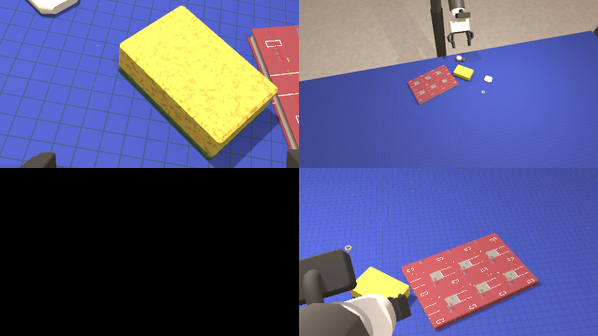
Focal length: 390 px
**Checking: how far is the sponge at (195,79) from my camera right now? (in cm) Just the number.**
24.3

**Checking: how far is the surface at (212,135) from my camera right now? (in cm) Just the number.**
22.5

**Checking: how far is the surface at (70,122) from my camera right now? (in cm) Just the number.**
25.4

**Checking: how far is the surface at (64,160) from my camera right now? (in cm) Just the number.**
24.1

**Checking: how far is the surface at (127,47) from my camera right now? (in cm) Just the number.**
25.1

